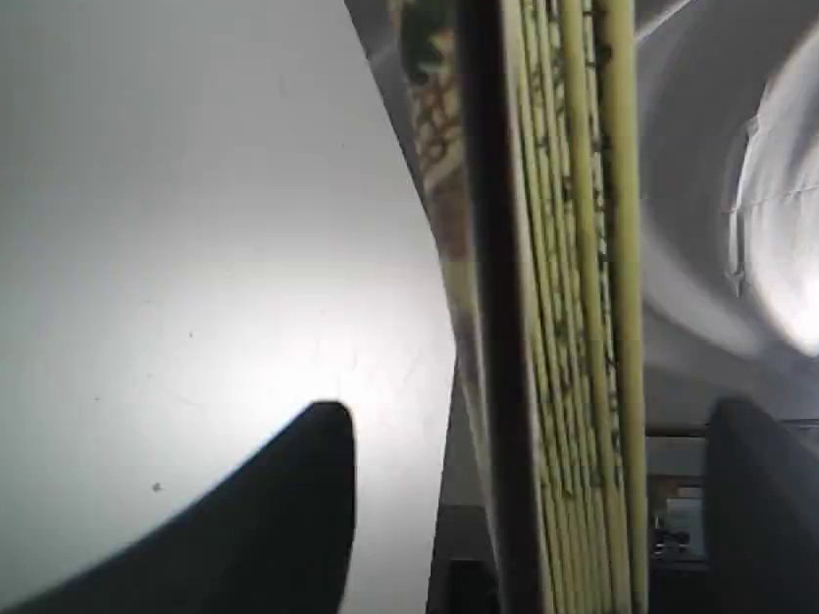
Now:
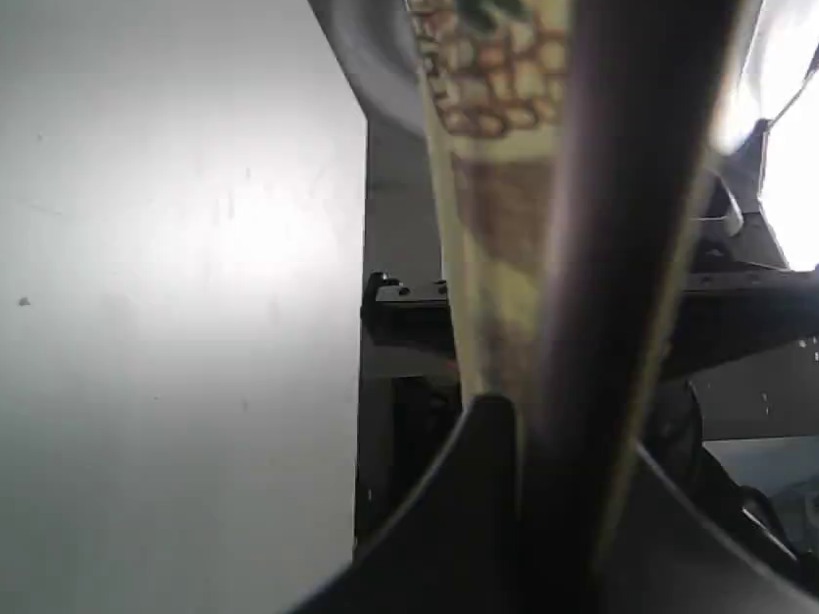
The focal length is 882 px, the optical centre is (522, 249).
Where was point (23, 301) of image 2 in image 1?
[156, 487]
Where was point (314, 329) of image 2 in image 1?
[393, 518]
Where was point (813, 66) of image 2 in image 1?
out of view
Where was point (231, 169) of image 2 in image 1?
[342, 358]
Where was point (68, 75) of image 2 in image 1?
[224, 277]
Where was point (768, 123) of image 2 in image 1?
out of view
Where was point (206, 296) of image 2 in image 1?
hidden
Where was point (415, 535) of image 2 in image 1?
on the gripper
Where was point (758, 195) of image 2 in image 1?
out of view
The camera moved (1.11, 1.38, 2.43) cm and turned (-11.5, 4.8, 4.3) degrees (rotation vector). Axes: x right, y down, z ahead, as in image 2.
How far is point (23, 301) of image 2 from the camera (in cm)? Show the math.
Match in image 1: (156, 487)
Lens distortion: small
With the camera's turn undone = (156, 487) rotated by (11.5, -4.8, -4.3) degrees = (94, 339)
Disparity in x = 94 - 23 = 71 px
Pixels from centre = 94 - 522 = -428 px
Depth = (focal length * move right - pixels from centre * move ahead) / disparity = (882 * 1.11 - (-428) * 2.43) / 71 = (979.02 - (-1040.04)) / 71 = 2019.06 / 71 = 28.4 cm
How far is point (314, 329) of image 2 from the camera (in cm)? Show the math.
Match in image 1: (393, 518)
Lens distortion: small
With the camera's turn undone = (393, 518) rotated by (11.5, -4.8, -4.3) degrees = (337, 347)
Disparity in x = 337 - 314 = 23 px
Pixels from centre = 337 - 522 = -185 px
Depth = (focal length * move right - pixels from centre * move ahead) / disparity = (882 * 1.11 - (-185) * 2.43) / 23 = (979.02 - (-449.55)) / 23 = 1428.57 / 23 = 62.1 cm
